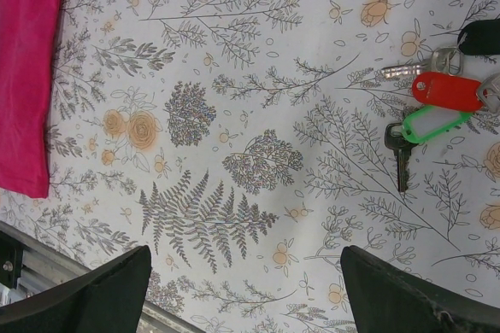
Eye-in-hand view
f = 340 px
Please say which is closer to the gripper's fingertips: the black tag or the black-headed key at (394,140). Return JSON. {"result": "black-headed key"}
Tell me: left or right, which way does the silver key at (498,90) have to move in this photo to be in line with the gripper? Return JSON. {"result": "left"}
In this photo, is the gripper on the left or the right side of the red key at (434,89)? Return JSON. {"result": "left"}
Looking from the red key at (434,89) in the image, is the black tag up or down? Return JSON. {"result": "up"}
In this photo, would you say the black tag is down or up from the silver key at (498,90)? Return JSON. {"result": "up"}
